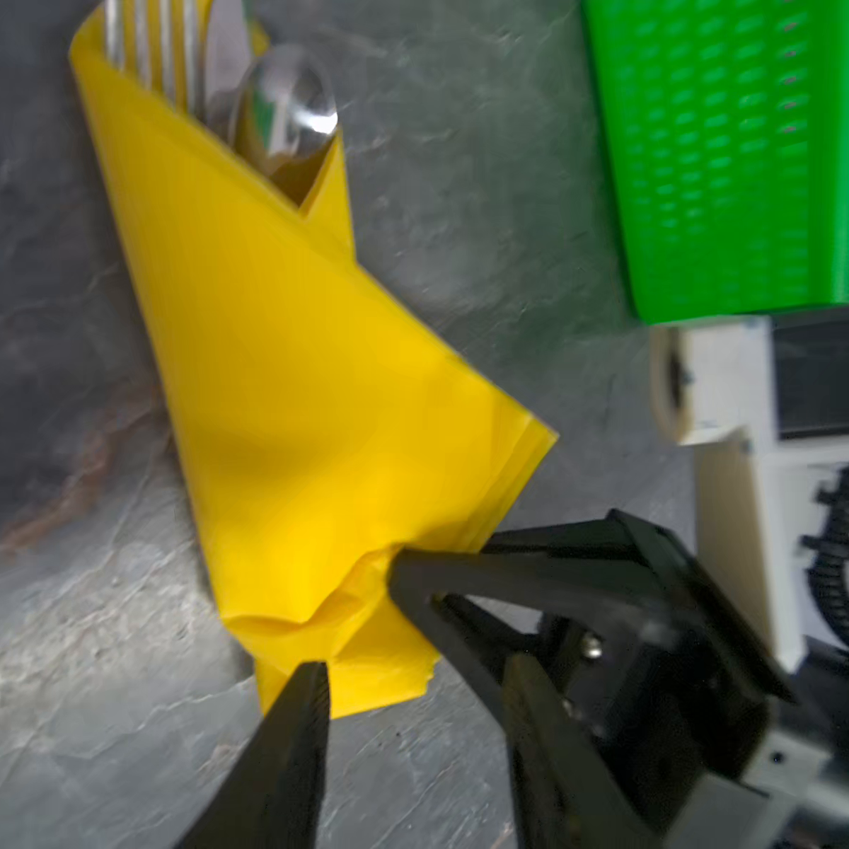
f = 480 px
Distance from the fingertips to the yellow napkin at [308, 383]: 7.3 cm.
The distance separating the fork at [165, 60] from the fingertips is 14.5 cm.
